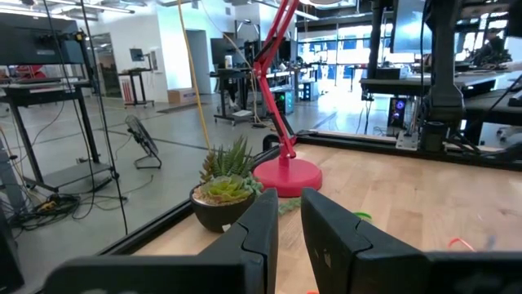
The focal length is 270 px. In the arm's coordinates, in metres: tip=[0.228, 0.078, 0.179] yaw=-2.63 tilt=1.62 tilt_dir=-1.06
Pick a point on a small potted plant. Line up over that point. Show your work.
Small potted plant: pixel (227, 191)
Where the gripper would land: below the picture
Error right in the picture ≈ -0.065 m
Error up in the picture ≈ 0.246 m
Picture right, in the arm's axes = (cos(yaw), sin(yaw)) = (cos(-2.63), sin(-2.63)) = (-0.872, -0.490)
Picture up, in the arm's axes = (-sin(yaw), cos(yaw)) = (0.490, -0.872)
Move = error right × picture right + error up × picture up = -0.065 × (-0.872, -0.490) + 0.246 × (0.490, -0.872) = (0.177, -0.183) m
Goal = tip + move = (0.228, 0.078) + (0.177, -0.183) = (0.405, -0.105) m
Length of the move = √(0.177² + (-0.183)²) = 0.255 m
Lined up to begin with (within 0.02 m)? 0.255 ≥ 0.02, so no
